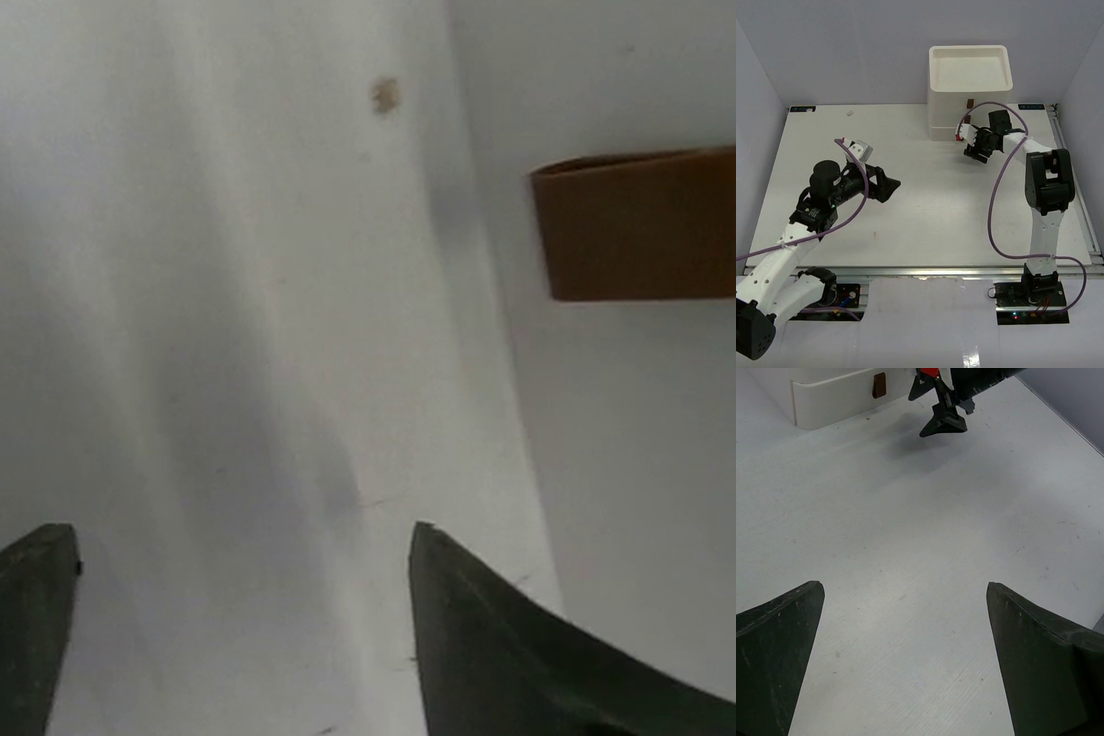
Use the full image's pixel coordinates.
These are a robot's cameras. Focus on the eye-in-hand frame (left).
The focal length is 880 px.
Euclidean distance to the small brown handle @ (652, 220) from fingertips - 0.08 metres.
